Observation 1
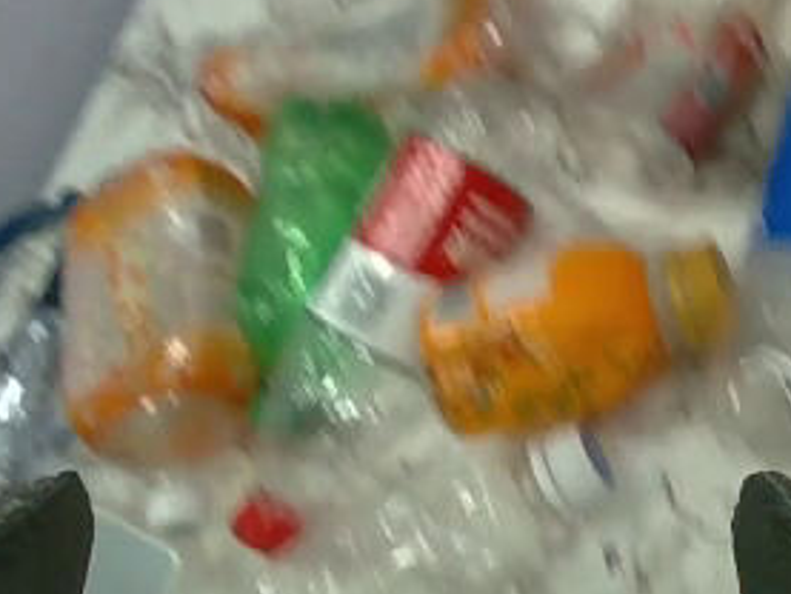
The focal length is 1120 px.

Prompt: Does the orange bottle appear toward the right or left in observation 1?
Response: right

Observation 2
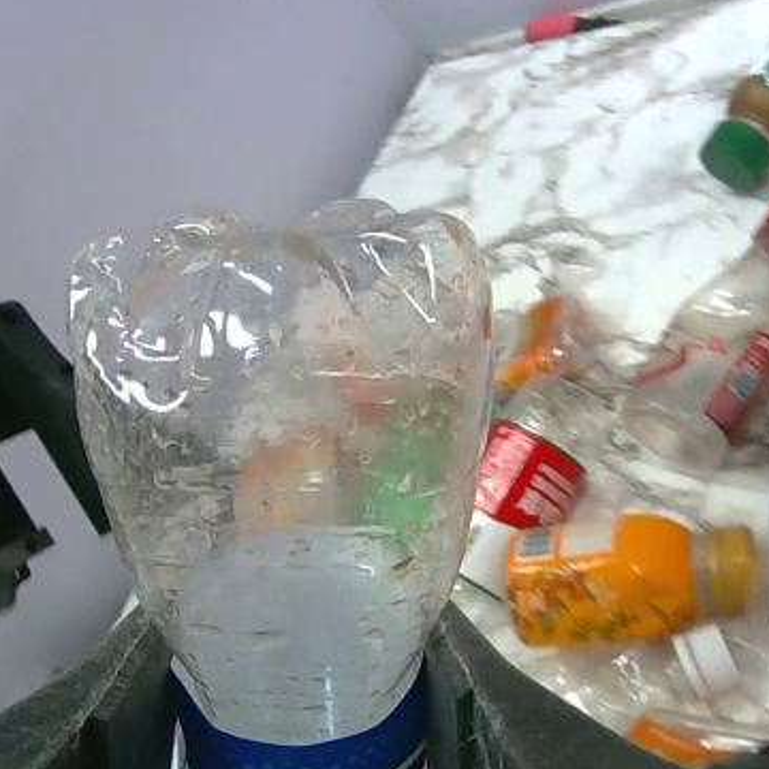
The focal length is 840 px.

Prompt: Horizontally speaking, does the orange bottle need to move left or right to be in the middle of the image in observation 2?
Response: left

